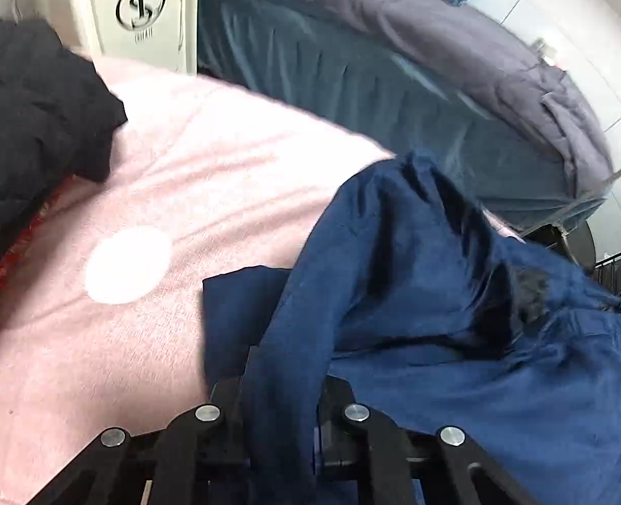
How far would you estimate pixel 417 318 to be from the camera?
6.92 inches

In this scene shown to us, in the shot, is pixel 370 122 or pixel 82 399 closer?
pixel 82 399

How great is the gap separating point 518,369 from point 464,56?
0.758m

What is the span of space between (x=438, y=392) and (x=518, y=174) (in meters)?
0.832

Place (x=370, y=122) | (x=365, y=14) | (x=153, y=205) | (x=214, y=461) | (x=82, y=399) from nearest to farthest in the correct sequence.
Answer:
(x=214, y=461) → (x=82, y=399) → (x=153, y=205) → (x=365, y=14) → (x=370, y=122)

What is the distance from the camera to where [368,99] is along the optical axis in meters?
0.888

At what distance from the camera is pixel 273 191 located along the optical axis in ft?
0.863

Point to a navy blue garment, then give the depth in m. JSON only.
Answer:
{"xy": [488, 362], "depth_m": 0.186}

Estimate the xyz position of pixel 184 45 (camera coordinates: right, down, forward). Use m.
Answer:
(-0.424, -0.749, 0.878)

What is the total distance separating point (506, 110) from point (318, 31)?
0.592 metres

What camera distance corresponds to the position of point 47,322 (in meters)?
0.171

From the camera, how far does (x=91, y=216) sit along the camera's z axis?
0.695 ft

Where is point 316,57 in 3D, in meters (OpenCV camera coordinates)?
(0.031, -0.630, 0.878)

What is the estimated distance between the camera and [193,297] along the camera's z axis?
0.212 m

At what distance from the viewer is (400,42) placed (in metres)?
0.686

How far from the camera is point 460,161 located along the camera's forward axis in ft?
2.779

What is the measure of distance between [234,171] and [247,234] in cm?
6.2
